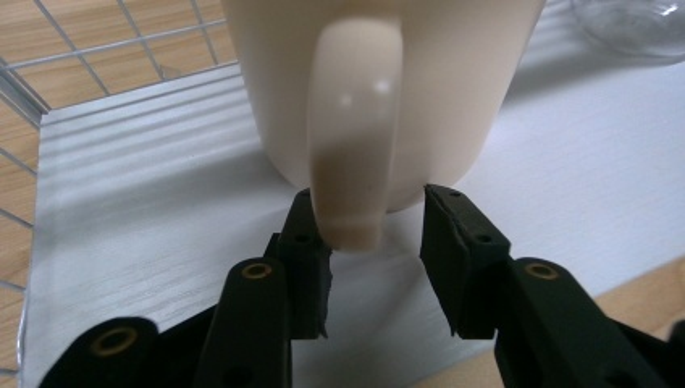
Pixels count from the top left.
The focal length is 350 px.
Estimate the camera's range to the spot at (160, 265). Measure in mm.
115
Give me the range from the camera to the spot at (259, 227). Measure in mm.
122
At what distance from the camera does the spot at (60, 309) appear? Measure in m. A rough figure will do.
0.11
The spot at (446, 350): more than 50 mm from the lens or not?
Yes.
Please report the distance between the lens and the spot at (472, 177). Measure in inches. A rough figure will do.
5
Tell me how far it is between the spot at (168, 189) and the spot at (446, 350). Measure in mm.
110
